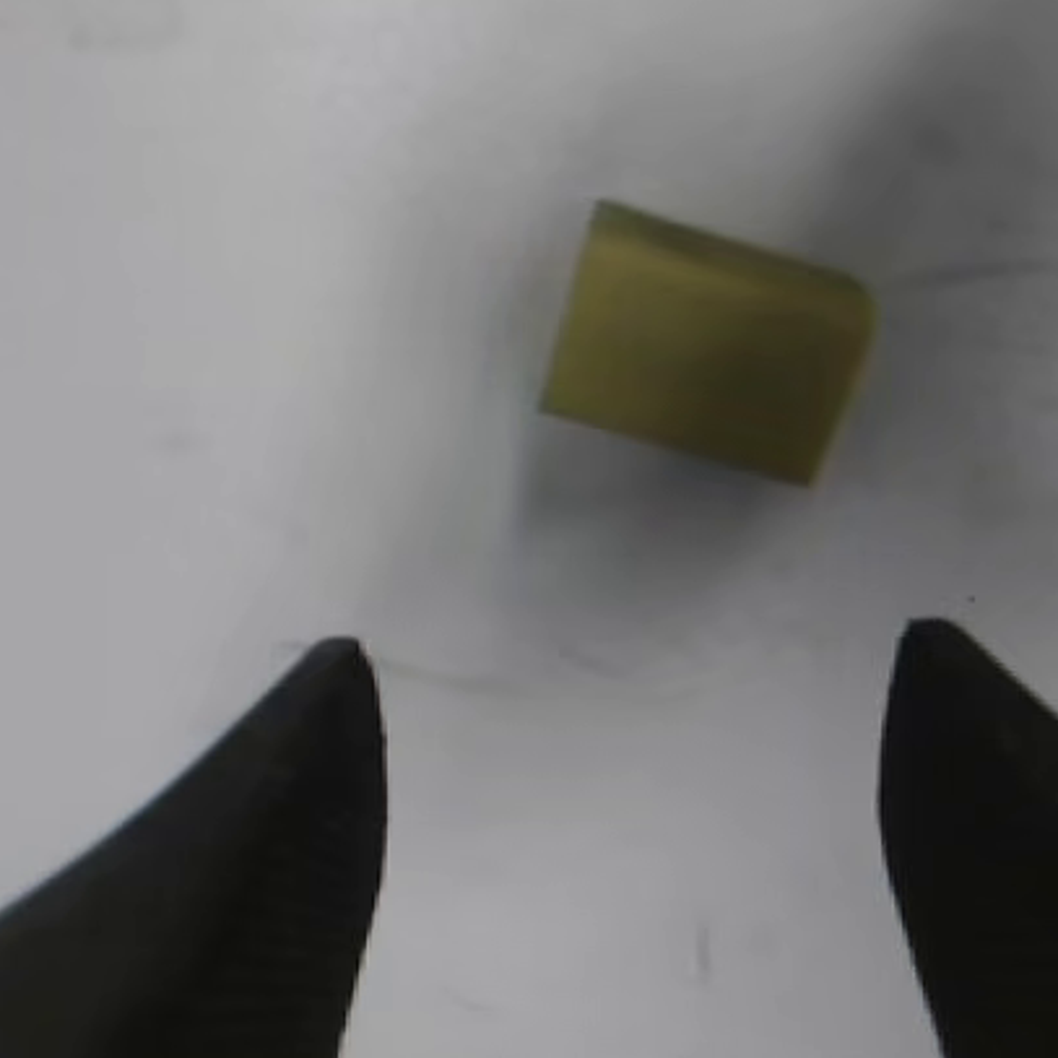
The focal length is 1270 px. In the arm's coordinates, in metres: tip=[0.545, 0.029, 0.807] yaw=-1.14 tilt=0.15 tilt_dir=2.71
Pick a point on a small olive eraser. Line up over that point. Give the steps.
Small olive eraser: at (721, 349)
Spot straight below the gripper: (666, 518)
Offset right in the picture ≈ 0.005 m
Offset up in the picture ≈ 0.028 m
Picture right, in the arm's axes = (cos(yaw), sin(yaw)) = (cos(-1.14), sin(-1.14)) = (0.418, -0.909)
Picture up, in the arm's axes = (-sin(yaw), cos(yaw)) = (0.909, 0.418)
Move = offset right * picture right + offset up * picture up = 0.005 * (0.418, -0.909) + 0.028 * (0.909, 0.418) = (0.028, 0.007) m
New position = tip + move = (0.545, 0.029) + (0.028, 0.007) = (0.573, 0.036) m
Distance to move = sqrt(0.028^2 + 0.007^2) = 0.029 m
Lined up before the move (within 0.02 m)? 0.029 >= 0.02, so no
